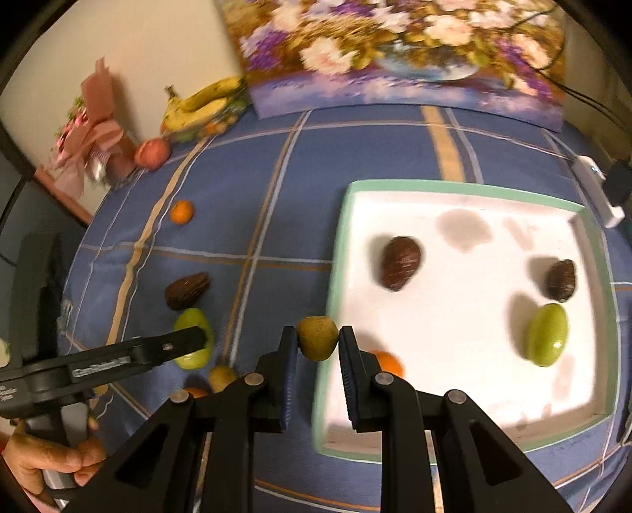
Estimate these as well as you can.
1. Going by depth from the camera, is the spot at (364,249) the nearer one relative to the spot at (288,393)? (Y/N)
N
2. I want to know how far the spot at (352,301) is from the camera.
19.8 centimetres
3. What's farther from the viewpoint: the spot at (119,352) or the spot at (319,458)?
the spot at (319,458)
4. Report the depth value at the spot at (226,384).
17.6 centimetres
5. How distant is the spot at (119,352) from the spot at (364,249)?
20.2 centimetres
